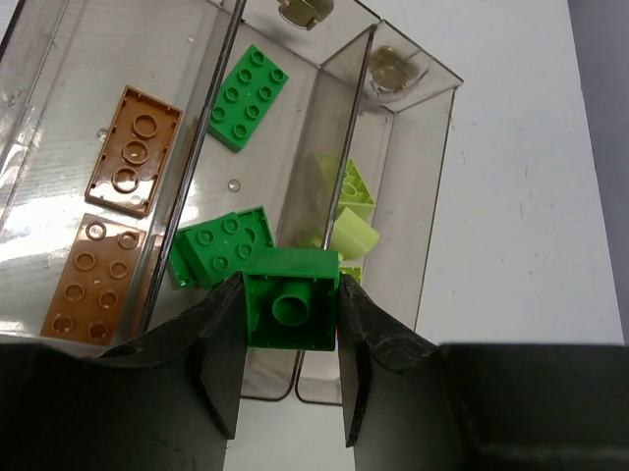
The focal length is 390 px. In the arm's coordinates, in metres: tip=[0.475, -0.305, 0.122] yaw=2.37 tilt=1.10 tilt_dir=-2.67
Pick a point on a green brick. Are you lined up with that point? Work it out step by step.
Green brick: at (217, 247)
Spot straight below the gripper: (293, 282)
Gap right in the picture ~ -0.007 m
Gap up in the picture ~ 0.018 m
Picture right, in the arm's axes = (cos(yaw), sin(yaw)) = (cos(2.37), sin(2.37)) = (-0.717, 0.697)
Picture up, in the arm's axes = (-sin(yaw), cos(yaw)) = (-0.697, -0.717)
Move = gap right * picture right + gap up * picture up = -0.007 * (-0.717, 0.697) + 0.018 * (-0.697, -0.717) = (-0.008, -0.018) m
Target = tip + move = (0.475, -0.305) + (-0.008, -0.018) = (0.467, -0.323) m
Distance to move = sqrt((-0.008)**2 + (-0.018)**2) = 0.01970 m
Lined up (within 0.02 m)? 0.01970 < 0.02, so yes
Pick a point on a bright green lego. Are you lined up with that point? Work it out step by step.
Bright green lego: at (254, 83)
Spot straight below the gripper: (293, 282)
Gap right in the picture ~ 0.019 m (as if seen from straight overhead; perspective puts the point's pixel left of the landing spot)
Gap up in the picture ~ 0.126 m
Picture right, in the arm's axes = (cos(yaw), sin(yaw)) = (cos(2.37), sin(2.37)) = (-0.717, 0.697)
Picture up, in the arm's axes = (-sin(yaw), cos(yaw)) = (-0.697, -0.717)
Move = gap right * picture right + gap up * picture up = 0.019 * (-0.717, 0.697) + 0.126 * (-0.697, -0.717) = (-0.101, -0.077) m
Target = tip + move = (0.475, -0.305) + (-0.101, -0.077) = (0.374, -0.382) m
Distance to move = sqrt((-0.101)**2 + (-0.077)**2) = 0.127 m
Lined up (within 0.02 m)? 0.127 >= 0.02, so no
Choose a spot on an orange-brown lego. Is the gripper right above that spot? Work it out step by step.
Orange-brown lego: at (136, 147)
Spot straight below the gripper: (293, 282)
Gap right in the picture ~ -0.046 m
Gap up in the picture ~ 0.073 m
Picture right, in the arm's axes = (cos(yaw), sin(yaw)) = (cos(2.37), sin(2.37)) = (-0.717, 0.697)
Picture up, in the arm's axes = (-sin(yaw), cos(yaw)) = (-0.697, -0.717)
Move = gap right * picture right + gap up * picture up = -0.046 * (-0.717, 0.697) + 0.073 * (-0.697, -0.717) = (-0.018, -0.084) m
Target = tip + move = (0.475, -0.305) + (-0.018, -0.084) = (0.457, -0.389) m
Distance to move = sqrt((-0.018)**2 + (-0.084)**2) = 0.086 m
Lined up (within 0.02 m)? 0.086 >= 0.02, so no
